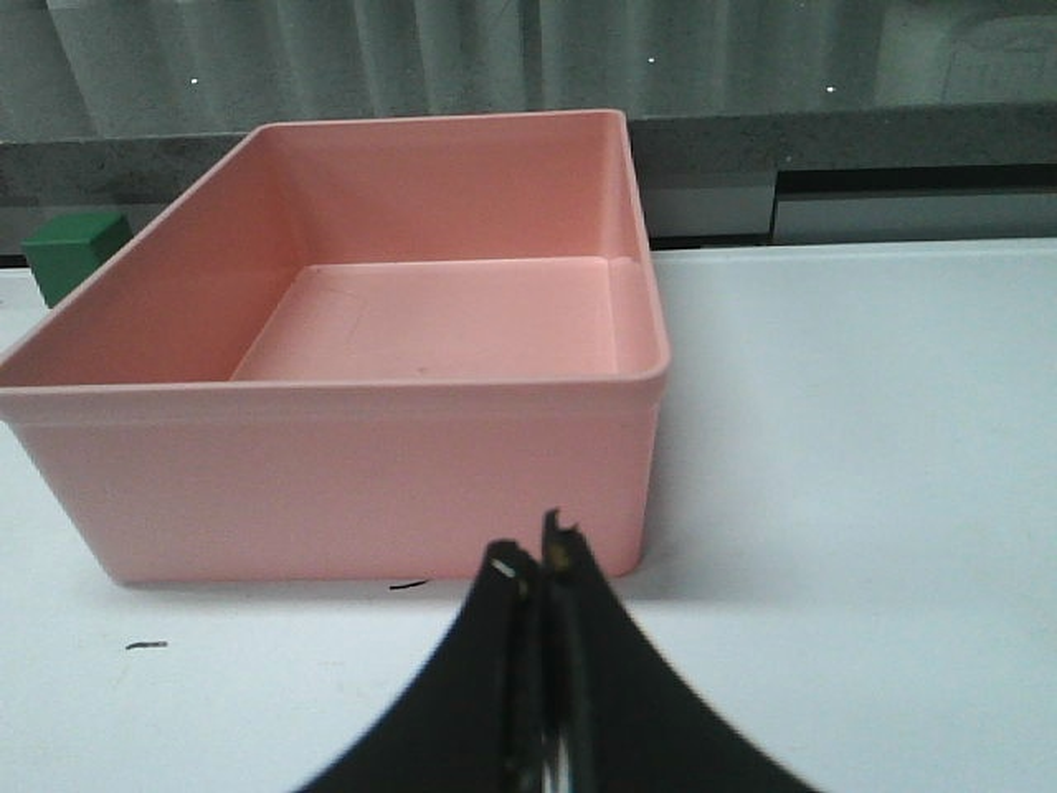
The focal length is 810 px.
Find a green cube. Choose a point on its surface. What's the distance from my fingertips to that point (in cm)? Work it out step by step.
Where the fingertips would meet: pixel (544, 600), depth ≈ 11.7 cm
Green cube: pixel (68, 248), depth ≈ 52.4 cm
Ahead = object depth − fingertip depth = 52.4 − 11.7 = 40.7 cm
Right of the fingertips ≈ -29.3 cm
Down from the fingertips ≈ -11.4 cm
Distance = √(ahead² + right² + down²) = √(40.7² + (-29.3)² + (-11.4)²) = 51.4 cm
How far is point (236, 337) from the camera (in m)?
0.469
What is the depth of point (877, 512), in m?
0.345
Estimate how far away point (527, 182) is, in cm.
53.7
